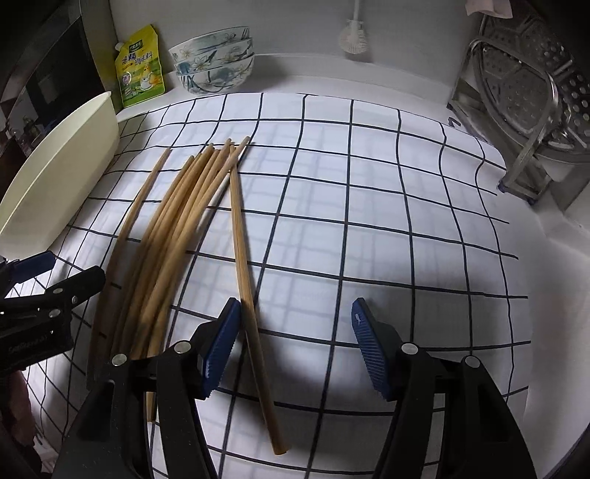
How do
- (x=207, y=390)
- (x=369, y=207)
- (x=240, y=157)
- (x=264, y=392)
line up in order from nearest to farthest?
(x=207, y=390) → (x=264, y=392) → (x=369, y=207) → (x=240, y=157)

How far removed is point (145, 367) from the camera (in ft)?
0.211

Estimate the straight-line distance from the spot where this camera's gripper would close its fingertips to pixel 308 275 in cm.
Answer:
2.4

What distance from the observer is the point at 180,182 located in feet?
0.555

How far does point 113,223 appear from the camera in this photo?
15.6 cm

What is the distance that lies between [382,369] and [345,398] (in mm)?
47

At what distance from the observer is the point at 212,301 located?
0.413 feet

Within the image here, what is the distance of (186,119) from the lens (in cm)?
21.4

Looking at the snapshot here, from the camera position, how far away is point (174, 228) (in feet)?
0.484

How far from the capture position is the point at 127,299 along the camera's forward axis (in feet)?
0.395

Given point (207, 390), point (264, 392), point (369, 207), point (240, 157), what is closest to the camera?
point (207, 390)

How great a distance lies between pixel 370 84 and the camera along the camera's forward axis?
290mm

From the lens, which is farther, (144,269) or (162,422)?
(144,269)

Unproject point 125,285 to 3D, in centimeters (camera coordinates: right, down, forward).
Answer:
(-12.2, 2.4, 12.6)

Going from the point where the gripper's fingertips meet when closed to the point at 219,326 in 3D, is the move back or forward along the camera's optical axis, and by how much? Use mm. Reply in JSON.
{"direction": "back", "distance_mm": 39}

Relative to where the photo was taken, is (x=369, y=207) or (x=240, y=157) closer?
(x=369, y=207)

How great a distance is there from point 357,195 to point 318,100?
111 millimetres

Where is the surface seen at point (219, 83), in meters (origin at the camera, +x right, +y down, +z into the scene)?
(-0.100, -0.221, 0.225)

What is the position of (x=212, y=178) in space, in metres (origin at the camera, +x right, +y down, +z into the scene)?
(-0.068, -0.060, 0.171)

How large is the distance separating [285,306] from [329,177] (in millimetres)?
107

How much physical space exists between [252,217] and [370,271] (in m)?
0.086

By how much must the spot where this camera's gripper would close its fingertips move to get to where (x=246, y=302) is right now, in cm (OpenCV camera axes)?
(-2.9, -0.8, -0.6)

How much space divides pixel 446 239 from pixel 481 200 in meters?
0.083

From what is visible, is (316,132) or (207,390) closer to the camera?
(207,390)

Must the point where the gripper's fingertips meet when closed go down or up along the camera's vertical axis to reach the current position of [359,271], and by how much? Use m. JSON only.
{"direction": "up", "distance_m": 0.025}

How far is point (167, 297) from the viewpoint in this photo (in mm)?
124

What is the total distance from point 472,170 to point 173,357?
0.276 m
